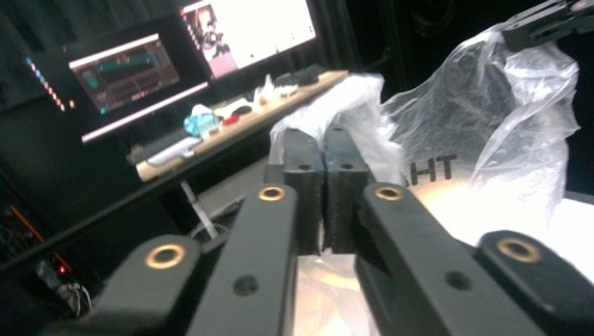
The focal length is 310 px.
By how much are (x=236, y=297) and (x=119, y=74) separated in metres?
1.504

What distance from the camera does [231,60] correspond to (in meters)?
1.507

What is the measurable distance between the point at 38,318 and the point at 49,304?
245mm

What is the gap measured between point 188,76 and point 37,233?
1094mm

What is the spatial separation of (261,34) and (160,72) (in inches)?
20.31

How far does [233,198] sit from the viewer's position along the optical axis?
1.739 metres

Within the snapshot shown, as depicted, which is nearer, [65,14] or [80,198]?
[65,14]

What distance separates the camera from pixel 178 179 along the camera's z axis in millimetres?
981

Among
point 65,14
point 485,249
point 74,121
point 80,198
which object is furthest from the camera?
point 80,198

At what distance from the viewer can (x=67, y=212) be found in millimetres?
1582

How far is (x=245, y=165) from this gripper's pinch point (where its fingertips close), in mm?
1671

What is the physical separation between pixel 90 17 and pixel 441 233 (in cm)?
189.7

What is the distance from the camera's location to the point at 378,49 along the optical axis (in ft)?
4.708

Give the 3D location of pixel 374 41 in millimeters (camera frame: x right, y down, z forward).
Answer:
(370, -613, 1456)

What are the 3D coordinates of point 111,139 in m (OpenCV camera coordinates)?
(-0.969, -0.154, 1.572)

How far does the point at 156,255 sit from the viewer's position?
62 mm

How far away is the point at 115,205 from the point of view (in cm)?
90.4

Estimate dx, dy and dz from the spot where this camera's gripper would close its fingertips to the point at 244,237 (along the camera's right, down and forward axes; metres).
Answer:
(-0.016, 0.019, -0.044)

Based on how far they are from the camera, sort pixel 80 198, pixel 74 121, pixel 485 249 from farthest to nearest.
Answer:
pixel 80 198, pixel 74 121, pixel 485 249

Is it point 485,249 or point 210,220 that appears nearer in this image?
point 485,249

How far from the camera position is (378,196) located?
0.256 feet

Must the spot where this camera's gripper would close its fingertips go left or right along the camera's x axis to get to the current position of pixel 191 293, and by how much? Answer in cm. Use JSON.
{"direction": "left", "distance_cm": 2.4}

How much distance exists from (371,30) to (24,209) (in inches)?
75.23

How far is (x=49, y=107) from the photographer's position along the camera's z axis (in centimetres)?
143.9

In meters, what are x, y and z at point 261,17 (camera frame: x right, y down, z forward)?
(-0.178, -0.741, 1.481)

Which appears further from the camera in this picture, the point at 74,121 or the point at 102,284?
the point at 102,284

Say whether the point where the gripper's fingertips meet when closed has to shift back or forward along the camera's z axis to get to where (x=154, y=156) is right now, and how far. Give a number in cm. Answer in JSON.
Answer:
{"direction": "forward", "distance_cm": 109.1}
